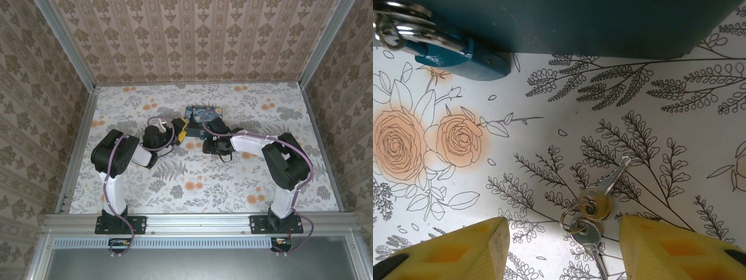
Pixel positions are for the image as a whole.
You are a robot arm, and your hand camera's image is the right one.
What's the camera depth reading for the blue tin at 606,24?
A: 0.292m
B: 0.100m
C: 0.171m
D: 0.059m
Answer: D
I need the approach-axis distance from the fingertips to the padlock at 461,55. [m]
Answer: 0.011m
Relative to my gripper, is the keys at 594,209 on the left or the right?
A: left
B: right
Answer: B
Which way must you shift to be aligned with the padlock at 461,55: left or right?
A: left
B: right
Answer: A
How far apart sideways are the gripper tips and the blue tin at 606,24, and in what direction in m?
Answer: Right 0.011m
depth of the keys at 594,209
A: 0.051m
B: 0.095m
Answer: B
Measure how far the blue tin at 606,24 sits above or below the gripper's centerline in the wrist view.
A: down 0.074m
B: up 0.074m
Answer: B
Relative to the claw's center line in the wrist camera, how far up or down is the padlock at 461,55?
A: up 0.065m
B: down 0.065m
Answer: A
